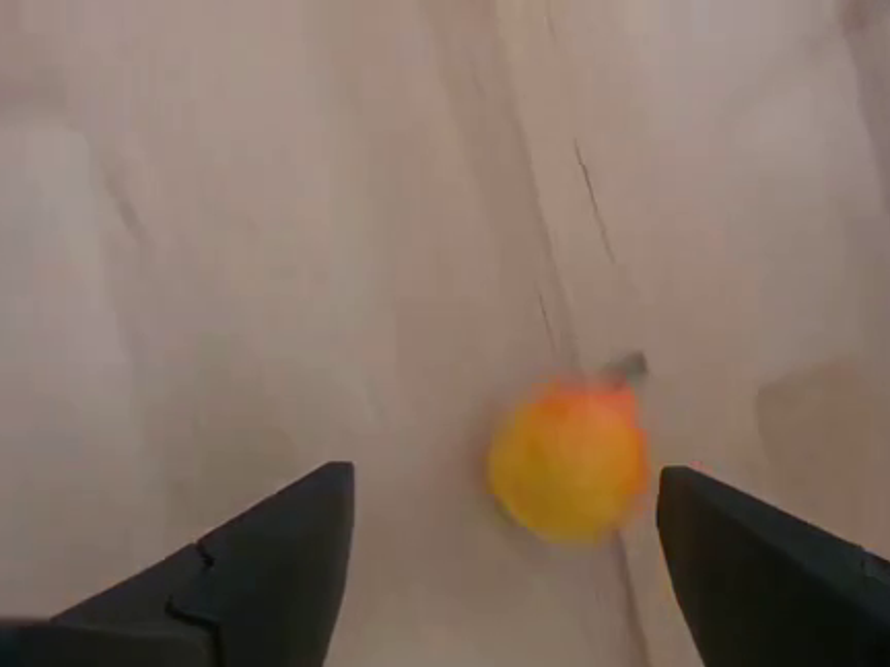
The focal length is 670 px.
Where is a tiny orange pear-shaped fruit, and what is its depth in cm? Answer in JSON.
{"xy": [569, 460], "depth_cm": 12.4}
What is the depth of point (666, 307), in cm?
16.4
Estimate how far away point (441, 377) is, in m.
0.144
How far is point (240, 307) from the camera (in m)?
0.131
